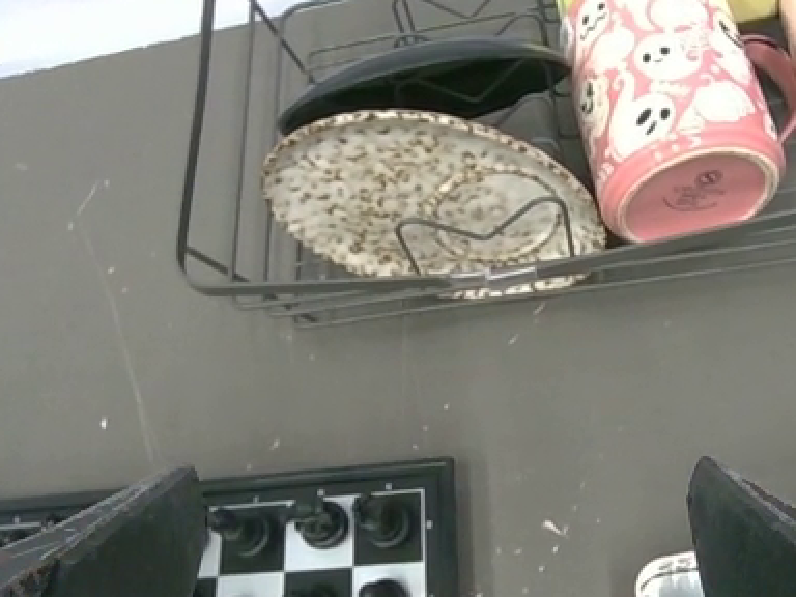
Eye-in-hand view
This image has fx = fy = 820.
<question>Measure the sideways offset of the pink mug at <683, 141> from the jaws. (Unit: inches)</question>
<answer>Right by 4in.</answer>
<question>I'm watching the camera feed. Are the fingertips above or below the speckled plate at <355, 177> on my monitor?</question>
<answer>Below.</answer>
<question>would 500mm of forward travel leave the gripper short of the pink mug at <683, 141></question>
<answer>Nope.</answer>
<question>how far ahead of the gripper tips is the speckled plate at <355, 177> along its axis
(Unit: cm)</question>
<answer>24cm.</answer>
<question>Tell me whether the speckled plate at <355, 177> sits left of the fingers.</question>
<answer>Yep.</answer>
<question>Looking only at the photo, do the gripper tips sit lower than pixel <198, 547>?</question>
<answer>Nope.</answer>
